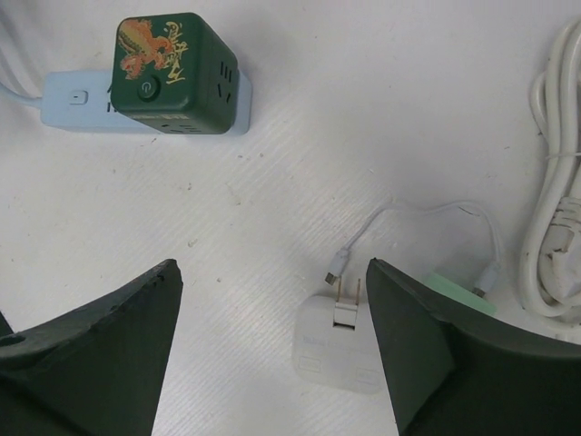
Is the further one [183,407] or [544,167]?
[183,407]

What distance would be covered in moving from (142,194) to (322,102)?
0.16 metres

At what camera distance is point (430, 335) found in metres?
0.09

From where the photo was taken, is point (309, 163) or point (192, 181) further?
point (192, 181)

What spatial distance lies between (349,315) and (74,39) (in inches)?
12.86

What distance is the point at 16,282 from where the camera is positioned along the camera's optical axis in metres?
0.34

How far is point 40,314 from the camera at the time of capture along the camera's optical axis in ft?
1.08

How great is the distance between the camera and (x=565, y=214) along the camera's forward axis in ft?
0.70

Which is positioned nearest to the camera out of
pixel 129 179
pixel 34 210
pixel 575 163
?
pixel 575 163

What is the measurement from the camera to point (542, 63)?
24.4cm

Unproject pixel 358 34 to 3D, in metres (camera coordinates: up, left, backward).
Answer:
(0.129, -0.047, -0.272)

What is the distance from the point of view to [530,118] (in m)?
0.24

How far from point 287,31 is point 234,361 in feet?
0.81

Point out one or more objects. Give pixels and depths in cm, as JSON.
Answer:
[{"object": "strap", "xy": [568, 222], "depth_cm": 21.0}]

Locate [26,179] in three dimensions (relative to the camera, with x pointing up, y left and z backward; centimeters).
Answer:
(3.5, 24.0, -33.9)

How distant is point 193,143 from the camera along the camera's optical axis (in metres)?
0.30

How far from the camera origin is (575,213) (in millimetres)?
210

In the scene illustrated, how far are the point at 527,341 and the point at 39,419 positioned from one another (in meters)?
0.09
